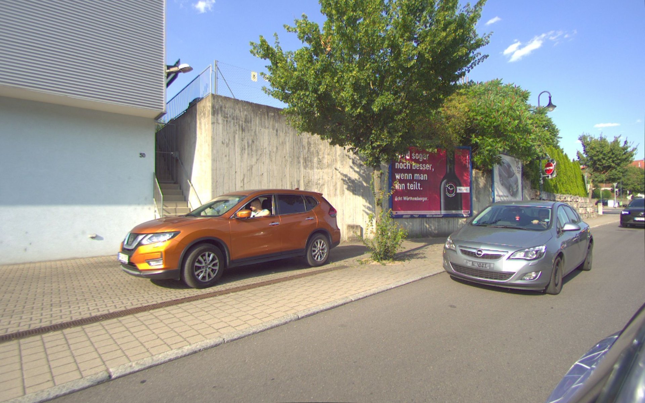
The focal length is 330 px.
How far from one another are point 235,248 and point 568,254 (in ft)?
18.5

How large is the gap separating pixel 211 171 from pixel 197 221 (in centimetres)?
421

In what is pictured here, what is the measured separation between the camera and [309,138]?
11.6 m

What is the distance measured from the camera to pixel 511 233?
5.52 m

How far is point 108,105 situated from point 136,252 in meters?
5.95

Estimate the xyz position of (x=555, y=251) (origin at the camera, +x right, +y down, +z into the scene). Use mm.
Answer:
(3636, 792, 5107)

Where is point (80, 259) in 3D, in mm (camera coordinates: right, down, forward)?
(-6256, 1556, 8782)

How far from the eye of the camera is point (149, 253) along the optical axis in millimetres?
5105

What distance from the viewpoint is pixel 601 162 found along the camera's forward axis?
31719 mm

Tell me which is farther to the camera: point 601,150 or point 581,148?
point 581,148

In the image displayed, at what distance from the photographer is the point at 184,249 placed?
5.62 metres

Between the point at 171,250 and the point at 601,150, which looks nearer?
the point at 171,250

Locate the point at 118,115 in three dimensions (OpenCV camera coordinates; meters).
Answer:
(-5.83, -2.32, 9.74)

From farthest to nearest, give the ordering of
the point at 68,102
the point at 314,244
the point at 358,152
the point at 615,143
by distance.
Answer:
1. the point at 615,143
2. the point at 68,102
3. the point at 358,152
4. the point at 314,244

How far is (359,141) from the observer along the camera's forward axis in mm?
8039

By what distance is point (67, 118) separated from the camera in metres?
8.98

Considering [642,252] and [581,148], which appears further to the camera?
[581,148]

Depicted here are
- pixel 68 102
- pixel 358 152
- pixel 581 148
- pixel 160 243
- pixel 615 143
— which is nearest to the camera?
pixel 160 243

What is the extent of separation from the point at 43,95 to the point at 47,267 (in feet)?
13.5

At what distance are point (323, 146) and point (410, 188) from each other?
3727mm

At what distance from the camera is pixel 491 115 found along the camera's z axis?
480 inches

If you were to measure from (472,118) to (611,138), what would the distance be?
1159 inches

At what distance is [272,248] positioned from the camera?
6.41 m
